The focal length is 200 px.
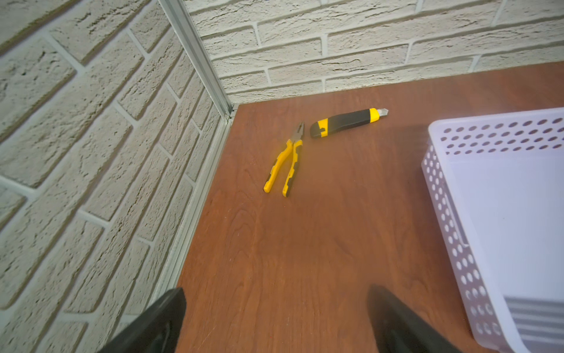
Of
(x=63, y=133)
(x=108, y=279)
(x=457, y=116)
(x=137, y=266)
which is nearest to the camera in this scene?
(x=63, y=133)

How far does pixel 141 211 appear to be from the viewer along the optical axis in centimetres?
35.3

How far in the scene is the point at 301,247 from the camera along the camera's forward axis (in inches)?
12.50

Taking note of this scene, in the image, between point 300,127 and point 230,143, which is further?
point 230,143

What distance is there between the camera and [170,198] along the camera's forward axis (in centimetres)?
41.7

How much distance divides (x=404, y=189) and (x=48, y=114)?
0.500 m

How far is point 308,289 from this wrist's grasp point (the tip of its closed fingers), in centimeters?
21.7

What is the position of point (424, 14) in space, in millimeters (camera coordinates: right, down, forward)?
(285, -303, 383)

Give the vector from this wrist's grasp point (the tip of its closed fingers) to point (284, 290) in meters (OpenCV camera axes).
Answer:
(0.010, 0.100, 0.197)

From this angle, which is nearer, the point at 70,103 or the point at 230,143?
the point at 70,103

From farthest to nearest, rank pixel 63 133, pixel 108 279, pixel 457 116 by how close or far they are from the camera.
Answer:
pixel 457 116 > pixel 108 279 > pixel 63 133

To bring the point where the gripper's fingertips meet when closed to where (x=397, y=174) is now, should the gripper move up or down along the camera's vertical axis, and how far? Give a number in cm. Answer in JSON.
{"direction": "up", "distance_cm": 6.1}

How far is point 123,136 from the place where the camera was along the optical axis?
1.052 ft

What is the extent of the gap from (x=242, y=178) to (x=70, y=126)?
0.863ft

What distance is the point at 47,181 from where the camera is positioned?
0.236 metres

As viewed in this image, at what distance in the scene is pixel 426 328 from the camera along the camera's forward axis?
67 millimetres

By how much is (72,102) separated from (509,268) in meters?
0.589

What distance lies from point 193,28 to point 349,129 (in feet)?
1.335

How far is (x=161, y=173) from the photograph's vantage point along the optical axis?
394 millimetres

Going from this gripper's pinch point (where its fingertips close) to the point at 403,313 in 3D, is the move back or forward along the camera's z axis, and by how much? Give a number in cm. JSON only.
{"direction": "back", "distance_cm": 2.1}

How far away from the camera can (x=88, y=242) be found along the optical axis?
277 millimetres

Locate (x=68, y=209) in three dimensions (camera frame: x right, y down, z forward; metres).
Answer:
(-0.271, 0.034, 0.254)

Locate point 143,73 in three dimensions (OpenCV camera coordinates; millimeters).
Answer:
(-240, -182, 354)

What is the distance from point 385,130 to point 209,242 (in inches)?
15.72

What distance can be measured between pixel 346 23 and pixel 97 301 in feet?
2.076

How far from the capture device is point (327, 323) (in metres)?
0.260
